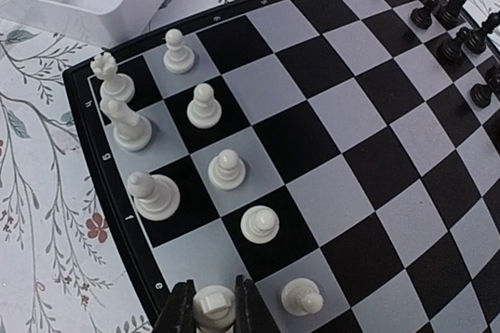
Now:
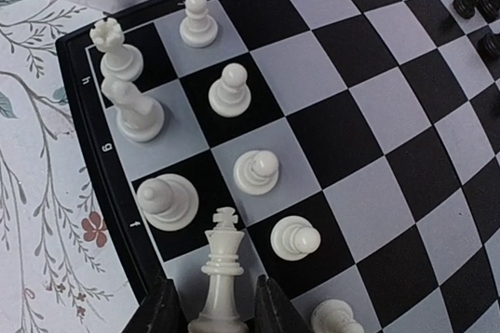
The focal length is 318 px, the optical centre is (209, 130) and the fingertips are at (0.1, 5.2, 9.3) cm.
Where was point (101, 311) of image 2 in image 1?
[102, 298]
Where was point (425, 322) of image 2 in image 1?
[393, 300]
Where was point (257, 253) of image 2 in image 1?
[231, 239]
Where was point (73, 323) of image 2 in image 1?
[77, 310]
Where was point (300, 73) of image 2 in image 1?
[264, 89]
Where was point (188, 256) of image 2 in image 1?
[173, 242]
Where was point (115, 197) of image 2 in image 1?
[113, 196]
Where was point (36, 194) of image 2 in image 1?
[48, 201]
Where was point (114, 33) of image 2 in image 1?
[109, 64]
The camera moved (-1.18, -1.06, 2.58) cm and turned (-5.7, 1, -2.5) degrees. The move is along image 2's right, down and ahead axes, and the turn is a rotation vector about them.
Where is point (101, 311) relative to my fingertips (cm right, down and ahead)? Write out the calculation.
Same point in image 1: (102, 298)
Lens distortion: large, but it has little effect on this depth
With the camera's turn undone = (102, 298) rotated by (5.7, -1, 2.5) degrees = (94, 256)
Shift in y = 256 - 311 = -55 px
Pixels from centre = 256 - 130 = 126 px
Depth = (focal length * move down - pixels from centre * move ahead) / shift = (318 * (-1.06) - 126 * 2.58) / (-55) = (-337.08 - 325.08) / (-55) = -662.16 / (-55) = 12.0 cm
Right of the camera ~ -4.8 cm
Down from the camera ~ 8.0 cm
Offset = (right, down, depth) - fingertips = (-4.8, 8.0, 12.0) - (0.1, 5.2, 9.3) = (-4.9, 2.8, 2.7) cm
If I closed now, would that point be between the fingertips? no
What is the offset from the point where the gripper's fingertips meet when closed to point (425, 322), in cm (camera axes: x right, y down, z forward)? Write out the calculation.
Same point in image 1: (393, 300)
Lens distortion: too large to triangulate
Depth ~ 9.3 cm
Right of the camera ~ 8.9 cm
Down from the camera ~ 7.9 cm
Offset = (right, down, depth) - fingertips = (8.9, 7.9, 9.3) - (0.1, 5.2, 9.3) = (8.8, 2.7, 0.0) cm
If I closed now, would that point be between the fingertips? no
